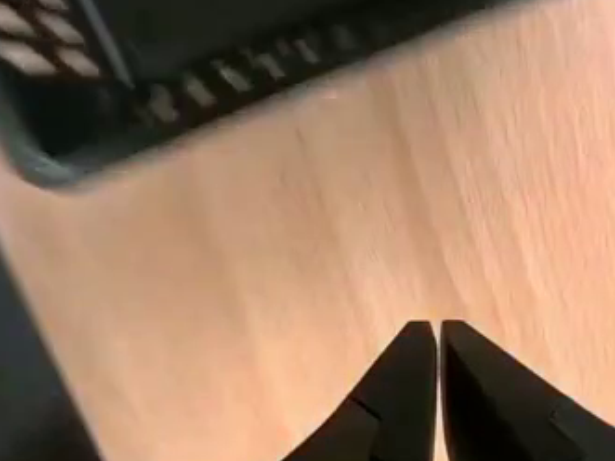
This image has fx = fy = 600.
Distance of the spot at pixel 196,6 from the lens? 6.0 inches
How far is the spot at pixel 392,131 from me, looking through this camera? 6.2 inches
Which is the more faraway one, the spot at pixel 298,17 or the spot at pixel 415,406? the spot at pixel 298,17
